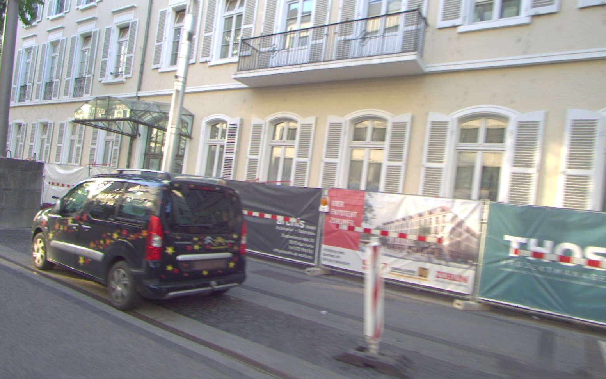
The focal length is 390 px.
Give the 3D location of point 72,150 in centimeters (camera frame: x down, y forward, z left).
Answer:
(-170, 1835, 1063)

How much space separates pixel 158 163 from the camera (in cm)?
1457

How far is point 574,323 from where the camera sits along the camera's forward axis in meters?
6.62

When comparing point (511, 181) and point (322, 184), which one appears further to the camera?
point (322, 184)

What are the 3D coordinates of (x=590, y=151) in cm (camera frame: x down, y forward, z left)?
(-68, 689, -527)

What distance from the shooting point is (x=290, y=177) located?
11.0m

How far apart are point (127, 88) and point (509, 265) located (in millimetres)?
14923

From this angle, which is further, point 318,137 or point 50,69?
point 50,69

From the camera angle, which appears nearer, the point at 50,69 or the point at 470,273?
the point at 470,273

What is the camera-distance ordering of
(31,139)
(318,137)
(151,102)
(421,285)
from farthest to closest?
1. (31,139)
2. (151,102)
3. (318,137)
4. (421,285)

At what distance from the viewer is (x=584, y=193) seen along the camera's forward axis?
6.87 meters

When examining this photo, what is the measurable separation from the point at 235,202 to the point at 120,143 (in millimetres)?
11400

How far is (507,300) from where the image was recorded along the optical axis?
6778mm

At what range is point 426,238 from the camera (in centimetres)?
765

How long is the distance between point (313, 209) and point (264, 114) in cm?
372

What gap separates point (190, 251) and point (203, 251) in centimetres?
18

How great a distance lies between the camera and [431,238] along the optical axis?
760 cm

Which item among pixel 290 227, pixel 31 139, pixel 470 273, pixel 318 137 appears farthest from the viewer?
pixel 31 139

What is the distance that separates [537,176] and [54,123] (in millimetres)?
20199

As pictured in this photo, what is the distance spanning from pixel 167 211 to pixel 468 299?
6096 mm

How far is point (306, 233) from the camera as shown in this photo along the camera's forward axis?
9298 mm

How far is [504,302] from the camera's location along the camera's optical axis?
6812mm

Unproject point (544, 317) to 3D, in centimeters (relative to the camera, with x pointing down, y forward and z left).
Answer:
(229, 687, -450)
